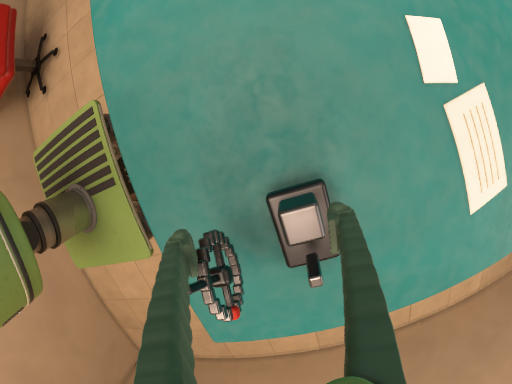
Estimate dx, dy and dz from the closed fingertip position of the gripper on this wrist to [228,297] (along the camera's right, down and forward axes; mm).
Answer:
(-39, 87, 37)

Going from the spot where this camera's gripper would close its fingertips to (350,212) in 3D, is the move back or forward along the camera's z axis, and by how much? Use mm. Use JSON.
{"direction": "back", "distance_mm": 31}

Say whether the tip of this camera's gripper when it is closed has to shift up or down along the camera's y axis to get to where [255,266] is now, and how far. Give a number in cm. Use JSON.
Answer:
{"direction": "down", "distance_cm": 8.8}

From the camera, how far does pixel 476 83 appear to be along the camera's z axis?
0.25 metres

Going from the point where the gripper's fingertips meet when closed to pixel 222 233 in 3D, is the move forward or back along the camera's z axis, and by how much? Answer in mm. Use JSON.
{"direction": "forward", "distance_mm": 70}

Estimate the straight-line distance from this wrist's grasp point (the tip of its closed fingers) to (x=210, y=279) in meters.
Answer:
0.07

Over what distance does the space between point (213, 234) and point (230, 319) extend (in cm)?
10.5

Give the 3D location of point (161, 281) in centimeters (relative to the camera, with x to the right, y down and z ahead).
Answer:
(-6.0, 5.7, 13.2)

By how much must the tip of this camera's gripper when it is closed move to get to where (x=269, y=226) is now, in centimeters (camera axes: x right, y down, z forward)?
(1.7, 1.2, 14.0)

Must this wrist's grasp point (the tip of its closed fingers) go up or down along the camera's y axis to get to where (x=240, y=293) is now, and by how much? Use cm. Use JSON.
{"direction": "down", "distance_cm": 9.6}

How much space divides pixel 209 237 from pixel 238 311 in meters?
0.10

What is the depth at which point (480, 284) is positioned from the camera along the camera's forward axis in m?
1.11

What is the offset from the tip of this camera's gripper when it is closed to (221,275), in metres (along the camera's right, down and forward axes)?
(-0.045, 0.054, 0.027)

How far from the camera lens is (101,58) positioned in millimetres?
324

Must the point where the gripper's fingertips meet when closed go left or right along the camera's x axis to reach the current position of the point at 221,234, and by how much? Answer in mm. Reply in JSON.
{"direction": "left", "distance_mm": 50}

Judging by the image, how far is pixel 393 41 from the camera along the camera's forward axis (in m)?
0.26

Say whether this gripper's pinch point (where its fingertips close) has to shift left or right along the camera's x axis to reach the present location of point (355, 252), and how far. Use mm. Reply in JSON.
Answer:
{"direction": "right", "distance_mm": 54}

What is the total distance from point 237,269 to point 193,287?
0.13 m

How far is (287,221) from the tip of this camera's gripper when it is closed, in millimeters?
49

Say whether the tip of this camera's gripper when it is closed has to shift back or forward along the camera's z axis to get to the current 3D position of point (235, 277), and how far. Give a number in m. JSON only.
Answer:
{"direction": "forward", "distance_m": 0.085}
